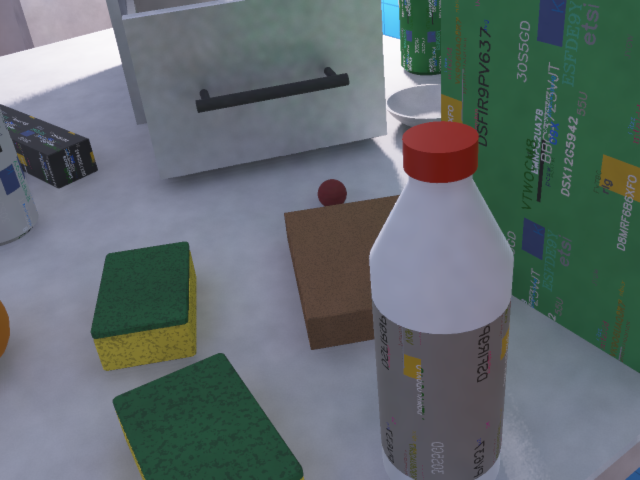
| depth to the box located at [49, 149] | 69.0 centimeters |
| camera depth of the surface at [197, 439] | 36.2 centimeters |
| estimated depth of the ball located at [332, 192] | 59.8 centimeters |
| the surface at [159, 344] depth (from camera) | 45.5 centimeters |
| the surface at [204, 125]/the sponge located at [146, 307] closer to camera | the sponge located at [146, 307] |
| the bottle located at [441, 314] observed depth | 28.8 centimeters |
